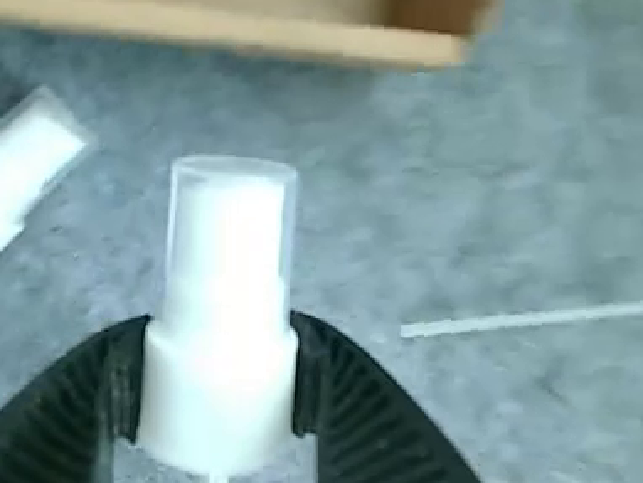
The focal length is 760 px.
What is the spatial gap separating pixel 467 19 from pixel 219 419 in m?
0.09

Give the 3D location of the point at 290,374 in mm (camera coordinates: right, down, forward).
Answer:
(-5, 20, 117)

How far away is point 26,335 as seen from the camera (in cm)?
17.4

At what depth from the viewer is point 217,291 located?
0.11m

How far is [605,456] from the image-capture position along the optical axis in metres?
0.21

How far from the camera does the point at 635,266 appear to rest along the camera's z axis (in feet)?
0.68

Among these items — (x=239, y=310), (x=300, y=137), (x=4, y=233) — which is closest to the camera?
(x=239, y=310)

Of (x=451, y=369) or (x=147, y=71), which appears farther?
(x=451, y=369)

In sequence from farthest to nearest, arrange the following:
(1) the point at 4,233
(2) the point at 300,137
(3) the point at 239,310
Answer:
1. (2) the point at 300,137
2. (1) the point at 4,233
3. (3) the point at 239,310

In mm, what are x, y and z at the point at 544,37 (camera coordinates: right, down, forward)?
(55, -50, 191)

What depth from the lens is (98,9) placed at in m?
0.13

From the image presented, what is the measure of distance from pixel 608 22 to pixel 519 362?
8.9cm

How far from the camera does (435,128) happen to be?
0.19 metres

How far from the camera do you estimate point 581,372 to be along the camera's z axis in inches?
8.20

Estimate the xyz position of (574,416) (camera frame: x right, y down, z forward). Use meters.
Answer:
(0.066, 0.046, 0.210)

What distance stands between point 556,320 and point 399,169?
58 mm

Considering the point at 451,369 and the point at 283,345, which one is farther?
the point at 451,369

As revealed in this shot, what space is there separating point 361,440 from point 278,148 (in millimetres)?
95

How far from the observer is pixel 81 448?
95mm

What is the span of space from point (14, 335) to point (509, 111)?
0.432 ft

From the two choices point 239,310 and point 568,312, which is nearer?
point 239,310

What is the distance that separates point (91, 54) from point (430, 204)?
89 millimetres

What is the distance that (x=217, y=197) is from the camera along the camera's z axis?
108mm
